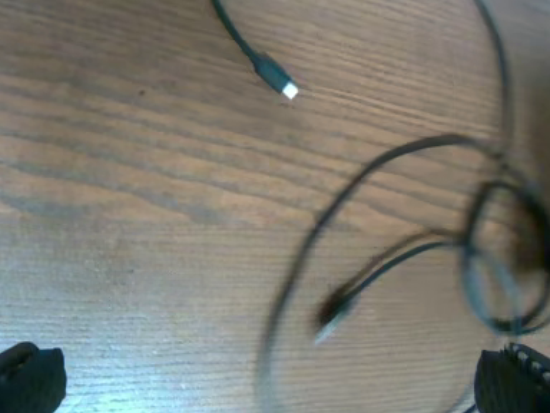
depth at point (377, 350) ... 32 centimetres
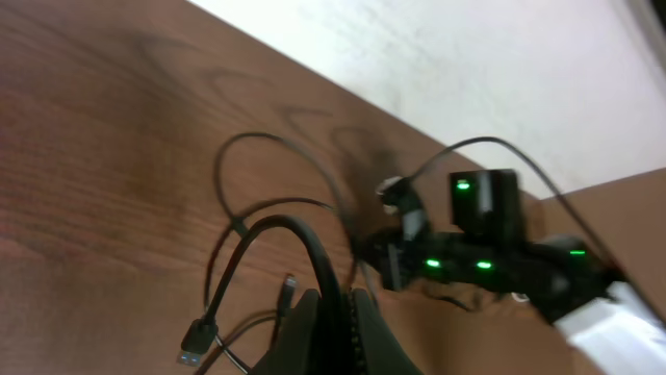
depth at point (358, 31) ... 49 centimetres
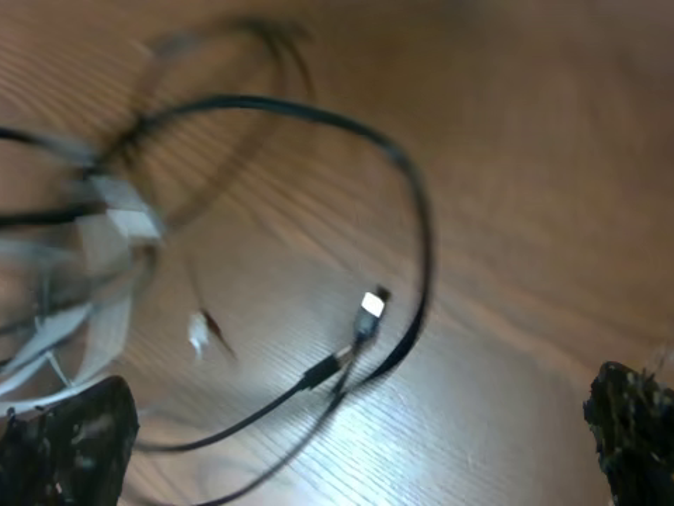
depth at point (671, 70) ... 27 centimetres
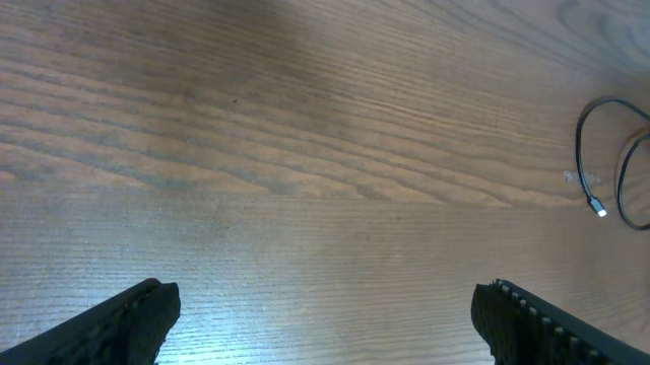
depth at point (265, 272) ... 27 centimetres
